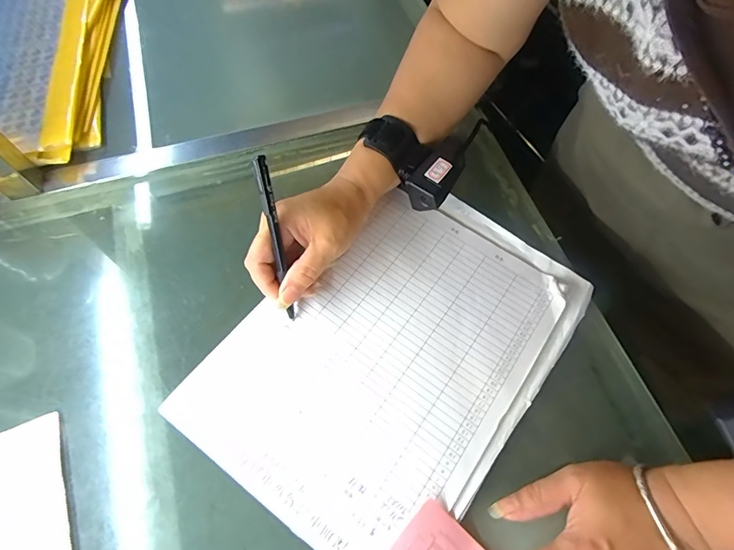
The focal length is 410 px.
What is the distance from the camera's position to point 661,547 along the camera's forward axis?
0.257 m

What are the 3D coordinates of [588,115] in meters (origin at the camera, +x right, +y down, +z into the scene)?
(0.236, -0.170, 0.437)

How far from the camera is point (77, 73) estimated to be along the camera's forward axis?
0.473 metres

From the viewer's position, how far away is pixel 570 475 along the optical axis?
29.0 cm

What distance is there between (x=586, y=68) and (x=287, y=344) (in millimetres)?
284

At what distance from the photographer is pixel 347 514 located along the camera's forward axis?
0.287 metres

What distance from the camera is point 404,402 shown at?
12.69 inches

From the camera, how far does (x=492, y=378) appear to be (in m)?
0.331

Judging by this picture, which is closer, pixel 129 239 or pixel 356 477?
pixel 356 477

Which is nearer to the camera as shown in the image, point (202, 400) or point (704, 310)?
point (202, 400)

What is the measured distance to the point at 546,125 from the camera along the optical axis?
0.568 meters

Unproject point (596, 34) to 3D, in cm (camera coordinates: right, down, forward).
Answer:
(12.6, -13.2, 22.4)

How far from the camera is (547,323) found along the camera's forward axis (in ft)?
1.155

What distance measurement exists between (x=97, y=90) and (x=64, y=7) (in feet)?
0.547

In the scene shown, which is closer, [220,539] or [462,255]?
[220,539]

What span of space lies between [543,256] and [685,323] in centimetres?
26.4

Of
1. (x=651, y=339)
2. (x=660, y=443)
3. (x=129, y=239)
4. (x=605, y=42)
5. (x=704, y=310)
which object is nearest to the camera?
(x=605, y=42)

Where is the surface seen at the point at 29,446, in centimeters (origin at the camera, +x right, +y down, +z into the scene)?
(-25.4, 13.0, 30.8)

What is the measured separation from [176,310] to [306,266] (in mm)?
134

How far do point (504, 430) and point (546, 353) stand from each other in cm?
7.5

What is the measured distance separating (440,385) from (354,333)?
0.269 feet

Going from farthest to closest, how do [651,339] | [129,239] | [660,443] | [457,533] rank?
[651,339] > [129,239] > [660,443] > [457,533]

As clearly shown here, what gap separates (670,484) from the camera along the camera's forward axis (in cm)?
27.0
